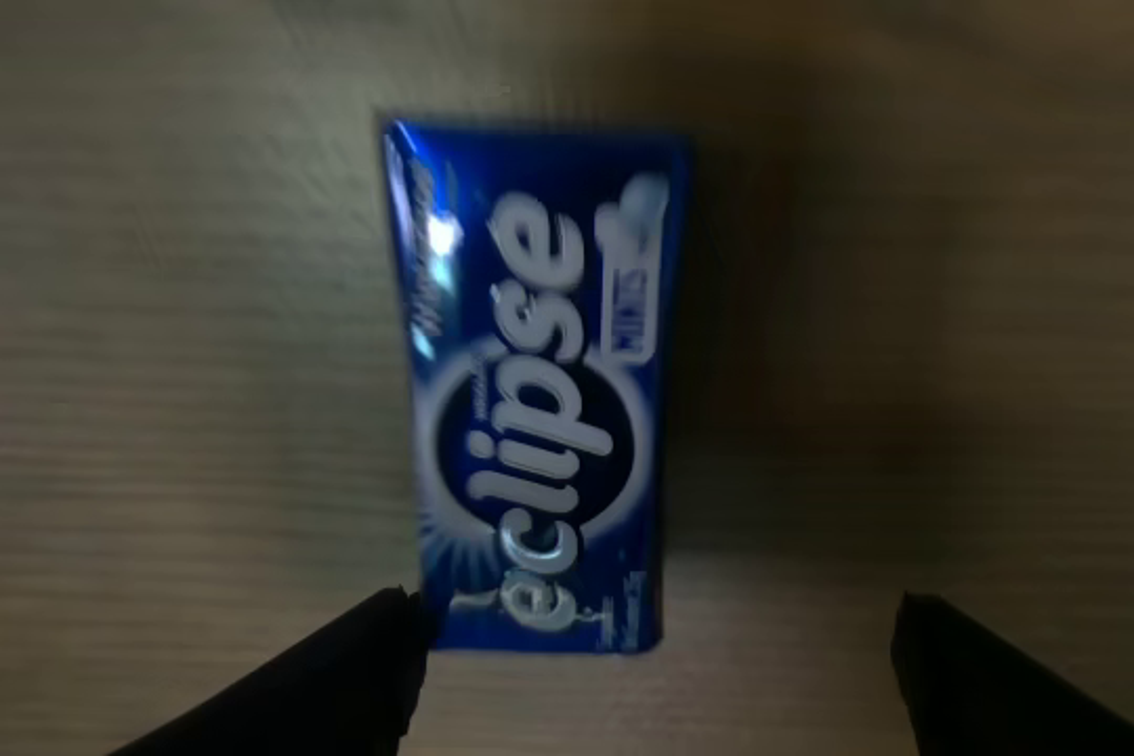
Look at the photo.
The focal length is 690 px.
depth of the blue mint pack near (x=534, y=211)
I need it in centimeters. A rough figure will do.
Approximately 8 cm.
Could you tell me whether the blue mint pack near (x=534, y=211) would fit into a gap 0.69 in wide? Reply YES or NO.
NO.
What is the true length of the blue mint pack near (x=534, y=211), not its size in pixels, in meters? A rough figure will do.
Approximately 0.07 m.
